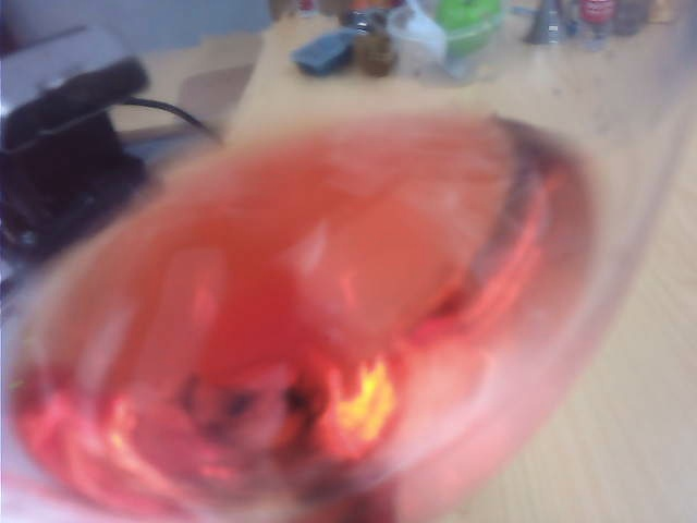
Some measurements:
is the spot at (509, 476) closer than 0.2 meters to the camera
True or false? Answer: False
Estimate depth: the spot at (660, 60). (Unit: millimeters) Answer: 674 millimeters
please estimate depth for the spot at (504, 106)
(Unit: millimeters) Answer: 648 millimeters
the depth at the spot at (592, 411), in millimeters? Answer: 311 millimeters
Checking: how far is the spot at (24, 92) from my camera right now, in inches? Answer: 7.3 inches
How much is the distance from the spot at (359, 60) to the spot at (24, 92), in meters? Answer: 0.698 meters
